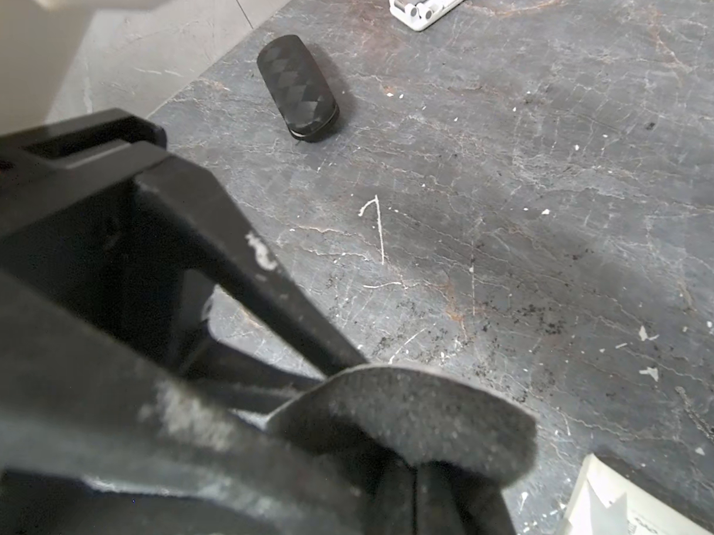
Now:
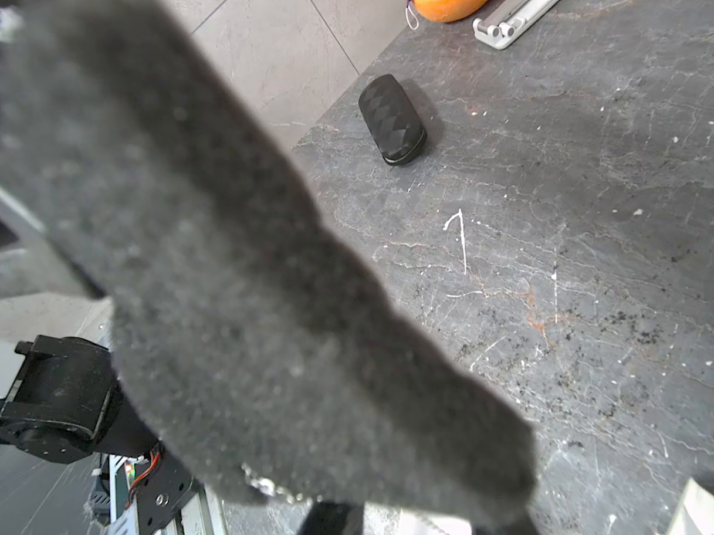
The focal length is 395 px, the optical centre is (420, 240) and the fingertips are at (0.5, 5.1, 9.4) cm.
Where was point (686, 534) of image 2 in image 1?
[590, 504]
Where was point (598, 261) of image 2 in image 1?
[511, 256]
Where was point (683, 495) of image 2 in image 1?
[584, 469]
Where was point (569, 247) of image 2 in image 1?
[485, 241]
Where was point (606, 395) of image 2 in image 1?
[519, 382]
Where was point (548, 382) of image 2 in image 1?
[466, 373]
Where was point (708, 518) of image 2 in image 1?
[605, 487]
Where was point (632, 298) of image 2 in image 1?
[541, 292]
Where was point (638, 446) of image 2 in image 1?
[546, 427]
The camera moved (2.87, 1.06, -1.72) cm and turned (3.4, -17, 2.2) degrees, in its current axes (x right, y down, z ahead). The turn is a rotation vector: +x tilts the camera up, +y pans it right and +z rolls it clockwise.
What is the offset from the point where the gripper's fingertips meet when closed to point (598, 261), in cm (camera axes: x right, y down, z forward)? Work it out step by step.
Same point in image 1: (511, 256)
Lens distortion: small
Corrected for the turn = (511, 256) rotated by (-3.4, 17, -2.2) degrees = (650, 277)
Disparity in x = 650 - 598 = 52 px
Pixels from centre = 650 - 420 = 230 px
Depth = (focal length * move right - pixels from centre * move ahead) / disparity = (395 * 2.87 - 230 * (-1.72)) / 52 = (1133.65 - (-395.6)) / 52 = 1529.25 / 52 = 29.4 cm
Right of the camera = (x - centre x) * depth / focal length = (598 - 420) * 29.4 / 395 = 13.2 cm
Down from the camera = (y - centre y) * depth / focal length = (261 - 240) * 29.4 / 395 = 1.6 cm
From the fingertips = (right, down, depth) - fingertips = (13.2, 1.6, 29.4) - (0.5, 5.1, 9.4) = (12.7, -3.5, 20.0) cm
Between the fingers? no
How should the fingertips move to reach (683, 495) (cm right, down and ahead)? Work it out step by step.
Same point in image 1: (584, 469)
Lens distortion: small
Corrected for the turn = (584, 469) rotated by (-3.4, 17, -2.2) degrees = (770, 543)
Disparity in x = 770 - 683 = 87 px
Pixels from centre = 770 - 420 = 350 px
Depth = (focal length * move right - pixels from centre * move ahead) / disparity = (395 * 2.87 - 350 * (-1.72)) / 87 = (1133.65 - (-602)) / 87 = 1735.65 / 87 = 19.9 cm
Right of the camera ~ 13.3 cm
Down from the camera ~ 12.0 cm
From the fingertips = (right, down, depth) - fingertips = (13.3, 12.0, 19.9) - (0.5, 5.1, 9.4) = (12.8, 6.9, 10.5) cm
Between the fingers? no
